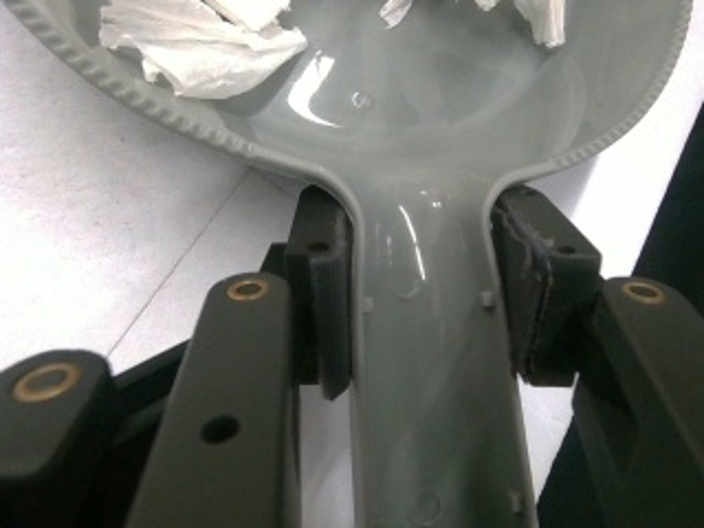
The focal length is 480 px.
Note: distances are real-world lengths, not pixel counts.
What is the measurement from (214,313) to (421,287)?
1.46 inches

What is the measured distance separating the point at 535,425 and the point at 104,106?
0.423 feet

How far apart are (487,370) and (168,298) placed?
68 mm

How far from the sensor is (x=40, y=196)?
0.10m

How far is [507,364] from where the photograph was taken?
8.2 centimetres

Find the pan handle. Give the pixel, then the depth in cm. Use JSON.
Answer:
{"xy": [438, 364], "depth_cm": 8.2}

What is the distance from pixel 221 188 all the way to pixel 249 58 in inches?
1.16

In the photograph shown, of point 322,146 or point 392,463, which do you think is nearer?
point 392,463

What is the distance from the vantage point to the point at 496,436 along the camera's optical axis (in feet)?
0.25

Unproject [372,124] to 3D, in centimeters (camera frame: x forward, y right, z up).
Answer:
(11.4, 0.5, 3.3)

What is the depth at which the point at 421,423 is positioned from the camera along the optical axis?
79 millimetres

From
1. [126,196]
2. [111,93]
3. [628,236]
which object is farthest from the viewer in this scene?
[628,236]

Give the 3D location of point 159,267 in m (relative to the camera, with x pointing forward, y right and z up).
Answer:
(0.106, -0.041, -0.001)

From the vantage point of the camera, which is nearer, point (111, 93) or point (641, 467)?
point (641, 467)

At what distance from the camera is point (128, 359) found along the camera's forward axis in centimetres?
10.1

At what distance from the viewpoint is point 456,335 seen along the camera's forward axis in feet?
0.28

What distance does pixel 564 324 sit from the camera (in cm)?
7.9

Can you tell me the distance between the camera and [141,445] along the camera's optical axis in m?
0.07
